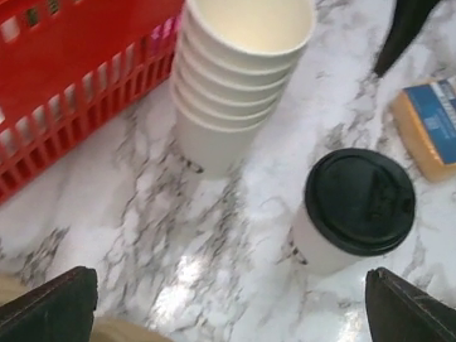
What width must the gripper clear to close on the black lid near (360, 192) in cm? Answer: 8.5 cm.
Compute the depth of the black lid near (360, 192) in camera coordinates. Measure in cm. Answer: 37.8 cm.
Say the depth of the paper cup near (253, 14). Measure in cm. Answer: 36.6 cm.
